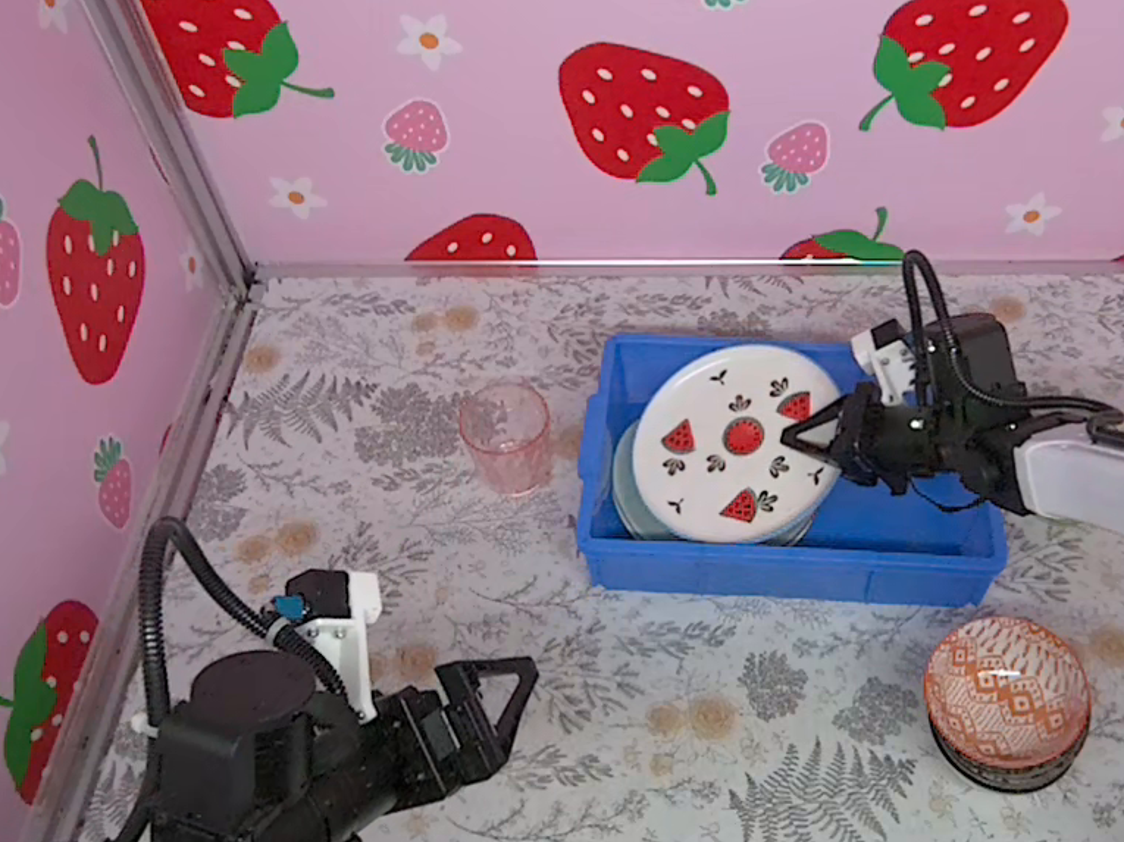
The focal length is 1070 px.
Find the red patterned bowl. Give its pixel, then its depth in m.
(1008, 701), 0.837 m
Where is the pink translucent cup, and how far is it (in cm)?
(507, 429), 109.1 cm
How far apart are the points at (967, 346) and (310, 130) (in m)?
0.715
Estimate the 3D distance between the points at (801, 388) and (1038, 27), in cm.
42.7
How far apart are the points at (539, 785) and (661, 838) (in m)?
0.106
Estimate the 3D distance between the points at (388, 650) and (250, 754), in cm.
45.8
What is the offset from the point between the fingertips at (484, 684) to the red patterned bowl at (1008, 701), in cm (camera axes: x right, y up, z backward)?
38.4, -5.2, -13.0
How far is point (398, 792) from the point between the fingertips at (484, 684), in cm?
10.9
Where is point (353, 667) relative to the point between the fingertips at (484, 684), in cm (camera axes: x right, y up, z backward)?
-5.9, 3.4, 8.5
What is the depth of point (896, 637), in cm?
95.6
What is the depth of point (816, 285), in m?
1.234
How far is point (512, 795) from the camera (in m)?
0.869
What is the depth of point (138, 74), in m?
1.032
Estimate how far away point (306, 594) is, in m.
0.624
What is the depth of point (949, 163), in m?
1.175
